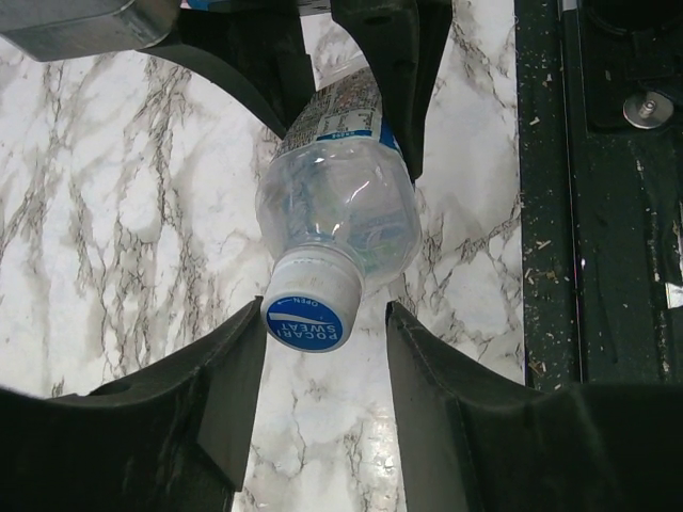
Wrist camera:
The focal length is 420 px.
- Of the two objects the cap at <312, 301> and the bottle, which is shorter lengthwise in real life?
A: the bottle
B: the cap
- B
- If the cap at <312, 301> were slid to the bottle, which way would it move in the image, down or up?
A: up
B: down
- A
